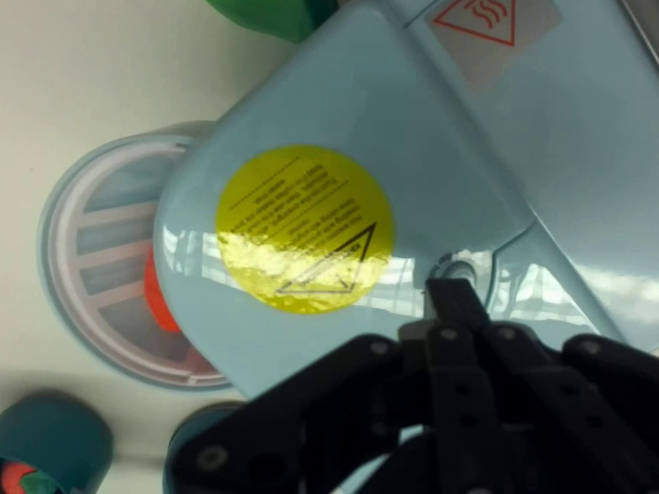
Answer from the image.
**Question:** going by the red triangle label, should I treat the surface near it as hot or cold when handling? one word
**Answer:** Hot

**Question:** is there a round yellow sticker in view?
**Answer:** Yes, with dark printing on it

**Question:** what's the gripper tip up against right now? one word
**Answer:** Appliance

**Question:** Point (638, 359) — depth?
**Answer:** Roughly 11.2 centimetres.

